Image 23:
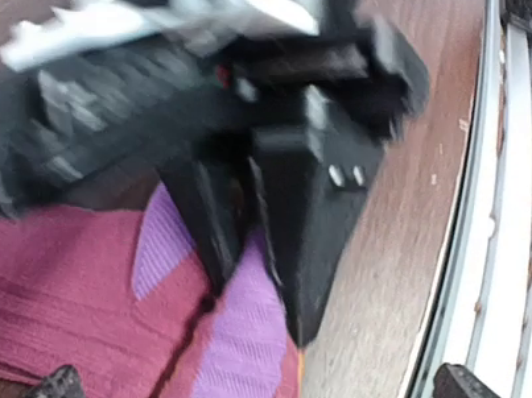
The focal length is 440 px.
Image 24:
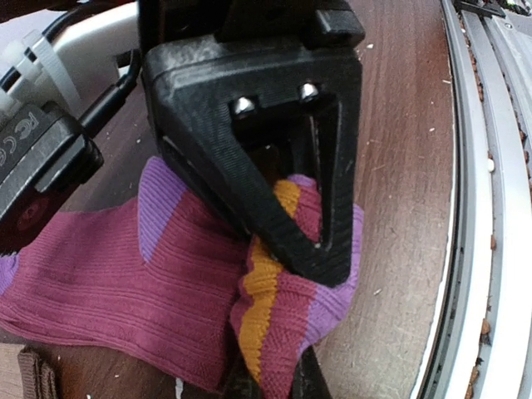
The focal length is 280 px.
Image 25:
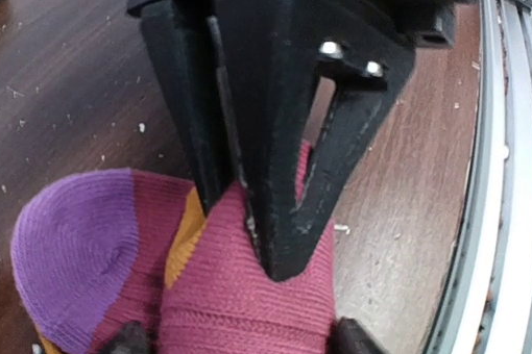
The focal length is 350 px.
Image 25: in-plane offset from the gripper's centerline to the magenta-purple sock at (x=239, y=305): 0 cm left, 2 cm up
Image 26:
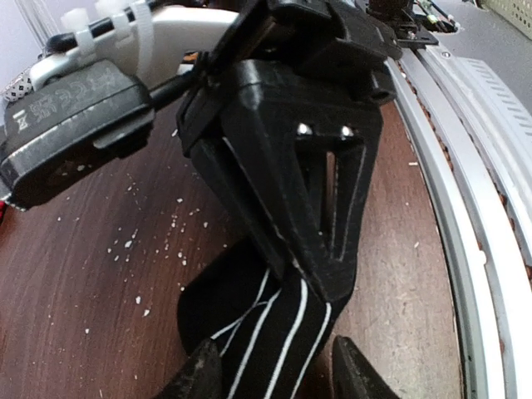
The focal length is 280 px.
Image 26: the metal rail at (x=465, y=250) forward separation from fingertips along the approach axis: 4 cm
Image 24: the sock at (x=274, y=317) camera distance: 8 cm
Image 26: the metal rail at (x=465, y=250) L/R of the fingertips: right
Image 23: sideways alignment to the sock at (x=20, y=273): 10 cm left
